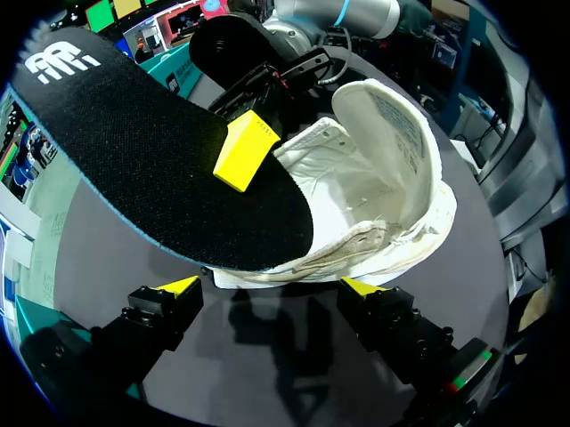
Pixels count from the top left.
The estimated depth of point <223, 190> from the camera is 0.091 m.
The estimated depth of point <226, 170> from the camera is 0.090 m.
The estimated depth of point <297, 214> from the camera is 0.136 m.
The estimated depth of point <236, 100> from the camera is 0.133 m.
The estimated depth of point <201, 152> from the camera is 0.082 m.
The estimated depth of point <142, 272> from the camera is 0.189 m.
